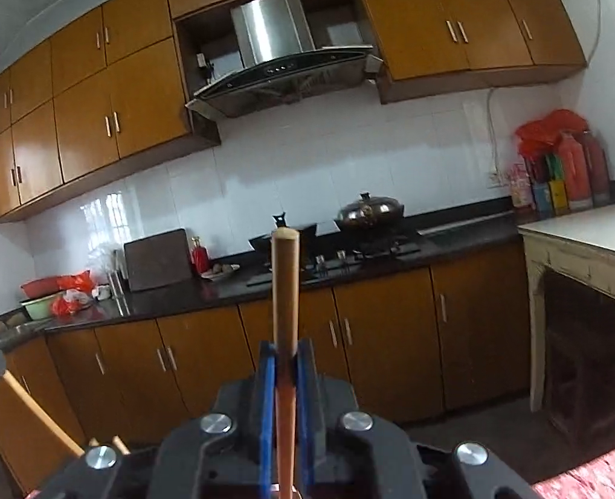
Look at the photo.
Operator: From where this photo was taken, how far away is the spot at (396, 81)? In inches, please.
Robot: 57.4 in.
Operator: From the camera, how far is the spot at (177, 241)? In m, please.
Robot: 1.960 m.
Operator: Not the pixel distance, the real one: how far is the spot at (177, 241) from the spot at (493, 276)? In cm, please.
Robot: 158.1 cm.
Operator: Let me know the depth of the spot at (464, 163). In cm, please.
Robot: 181.0 cm.
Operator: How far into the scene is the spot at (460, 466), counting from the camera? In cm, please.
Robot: 6.2 cm.
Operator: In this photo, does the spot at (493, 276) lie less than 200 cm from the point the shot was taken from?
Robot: Yes.
